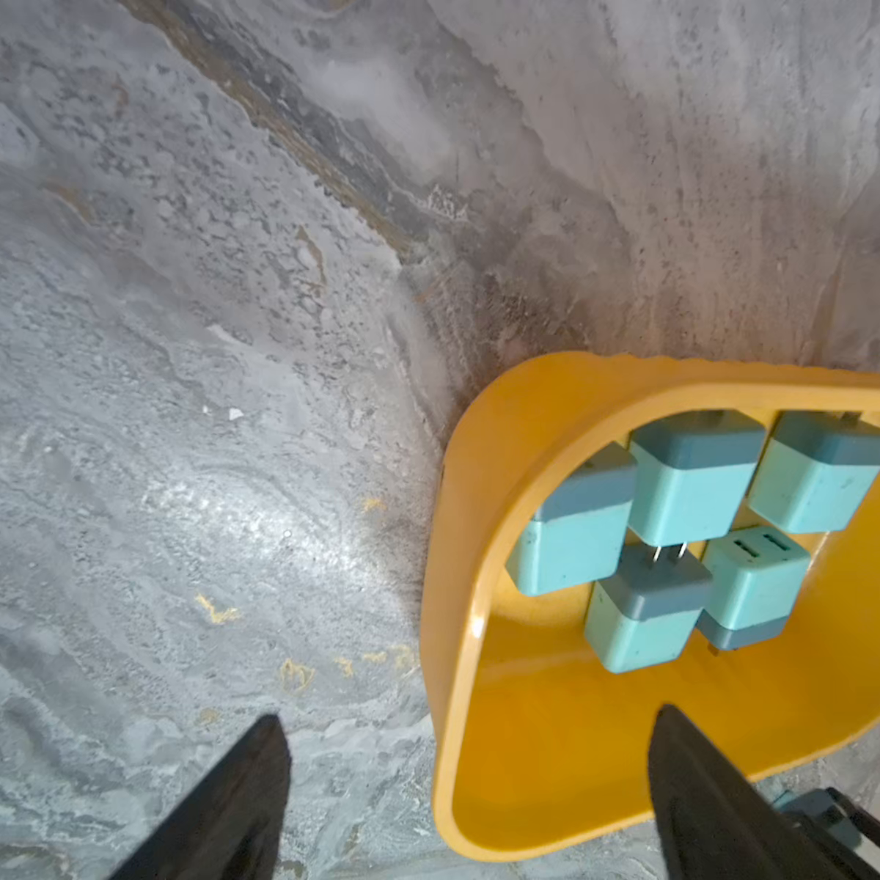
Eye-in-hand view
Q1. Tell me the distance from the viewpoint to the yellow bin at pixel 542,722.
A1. 20.3 centimeters

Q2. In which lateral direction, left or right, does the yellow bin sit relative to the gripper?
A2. Right

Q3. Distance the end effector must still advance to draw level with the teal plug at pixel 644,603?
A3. 8.4 centimeters

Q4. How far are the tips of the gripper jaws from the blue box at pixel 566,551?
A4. 7.7 centimeters

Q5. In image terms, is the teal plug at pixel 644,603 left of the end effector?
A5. No

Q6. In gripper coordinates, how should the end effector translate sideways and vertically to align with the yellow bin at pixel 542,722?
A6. Right by 3.0 centimeters, down by 9.7 centimeters

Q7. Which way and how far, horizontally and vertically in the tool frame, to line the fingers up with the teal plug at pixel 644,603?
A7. Right by 6.8 centimeters, down by 4.9 centimeters

